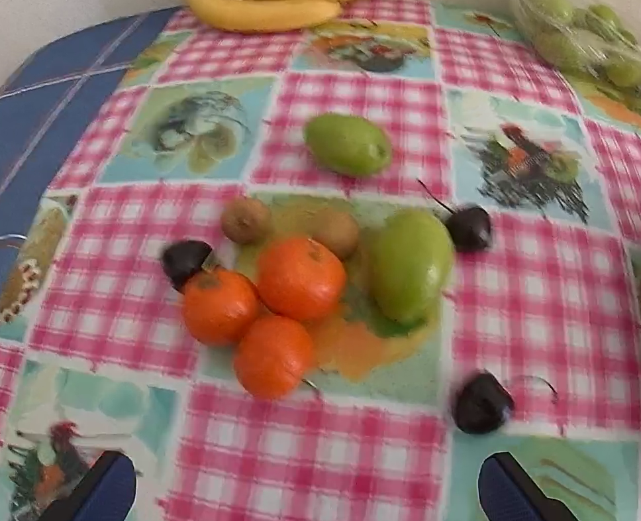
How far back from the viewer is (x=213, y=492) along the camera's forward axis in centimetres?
15.7

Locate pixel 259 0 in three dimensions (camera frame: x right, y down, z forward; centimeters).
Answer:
(-5.7, -26.6, 34.8)

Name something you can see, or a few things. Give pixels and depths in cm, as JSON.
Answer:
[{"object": "dark plum", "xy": [186, 262], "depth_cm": 20.1}, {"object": "large green fruit", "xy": [410, 265], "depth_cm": 18.0}]

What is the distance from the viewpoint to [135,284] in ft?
0.721

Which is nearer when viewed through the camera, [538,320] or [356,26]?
[538,320]

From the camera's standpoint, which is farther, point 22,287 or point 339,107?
point 339,107

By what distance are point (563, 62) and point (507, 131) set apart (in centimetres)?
14.8

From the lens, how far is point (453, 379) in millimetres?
181

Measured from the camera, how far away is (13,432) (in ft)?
0.570

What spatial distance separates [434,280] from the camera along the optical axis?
180 mm

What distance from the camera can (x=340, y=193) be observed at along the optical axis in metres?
0.243

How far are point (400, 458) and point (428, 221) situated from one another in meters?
0.110

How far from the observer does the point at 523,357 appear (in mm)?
184

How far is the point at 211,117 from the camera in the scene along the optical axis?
0.292m

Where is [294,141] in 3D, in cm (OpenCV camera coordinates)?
(-1.7, -8.2, 27.0)

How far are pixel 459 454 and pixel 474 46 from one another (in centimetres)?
36.2

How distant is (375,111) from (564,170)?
0.465ft

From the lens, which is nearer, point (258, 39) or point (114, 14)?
point (258, 39)
